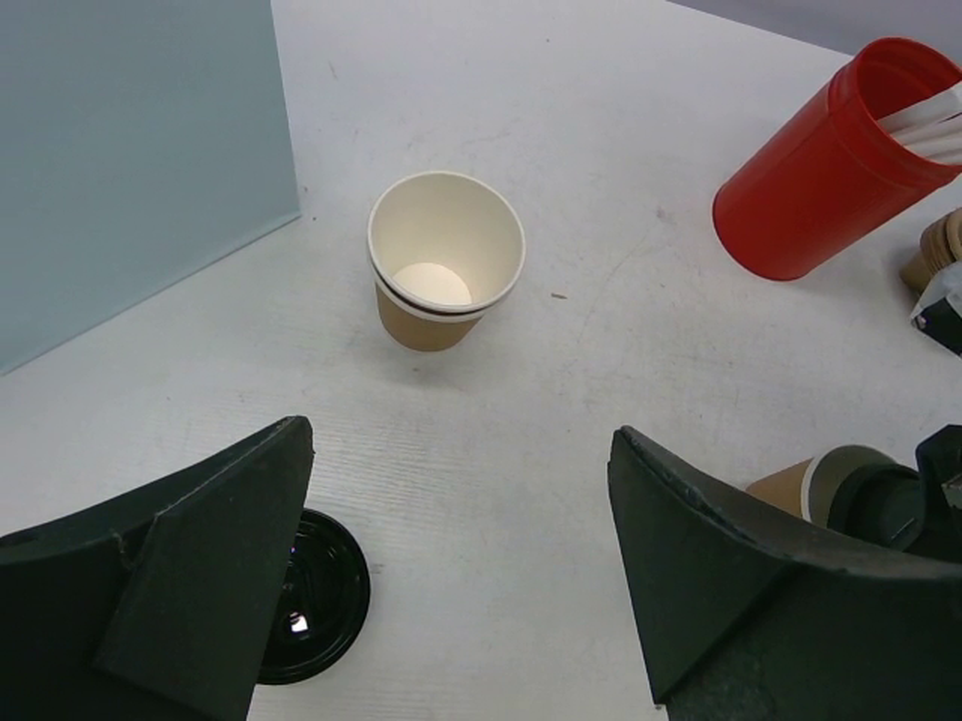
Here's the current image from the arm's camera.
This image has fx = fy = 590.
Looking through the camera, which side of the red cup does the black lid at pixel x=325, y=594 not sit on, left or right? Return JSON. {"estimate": "right"}
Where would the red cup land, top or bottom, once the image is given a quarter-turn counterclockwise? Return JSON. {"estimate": "top"}
